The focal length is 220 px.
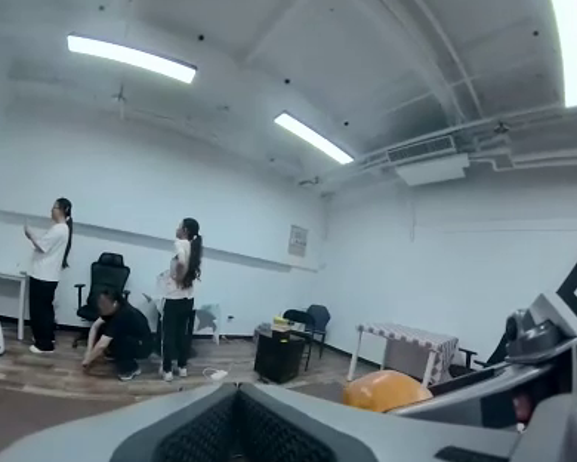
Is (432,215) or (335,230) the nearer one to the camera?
(432,215)

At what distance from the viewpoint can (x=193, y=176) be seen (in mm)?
3431

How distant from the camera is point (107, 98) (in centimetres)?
243.3

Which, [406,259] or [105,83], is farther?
[406,259]

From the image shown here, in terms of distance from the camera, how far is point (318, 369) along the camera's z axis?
2.962 metres

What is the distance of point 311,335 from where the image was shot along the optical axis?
3.180 meters

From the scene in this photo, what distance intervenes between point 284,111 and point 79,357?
3645 millimetres

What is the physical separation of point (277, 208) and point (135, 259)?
274.2 centimetres

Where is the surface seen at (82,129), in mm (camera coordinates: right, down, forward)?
(-2892, -1678, 2365)

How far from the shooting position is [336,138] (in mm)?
3802

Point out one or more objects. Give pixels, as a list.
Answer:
- roll (388, 391)

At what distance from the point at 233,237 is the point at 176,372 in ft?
7.771

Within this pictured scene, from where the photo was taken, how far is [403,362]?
10.302ft

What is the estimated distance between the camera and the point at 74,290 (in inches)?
84.18

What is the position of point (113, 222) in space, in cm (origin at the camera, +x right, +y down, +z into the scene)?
(-245.3, -20.7, 258.5)

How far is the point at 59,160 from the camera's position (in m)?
2.142

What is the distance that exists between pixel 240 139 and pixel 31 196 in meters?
3.356

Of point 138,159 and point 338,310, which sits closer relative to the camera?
point 138,159
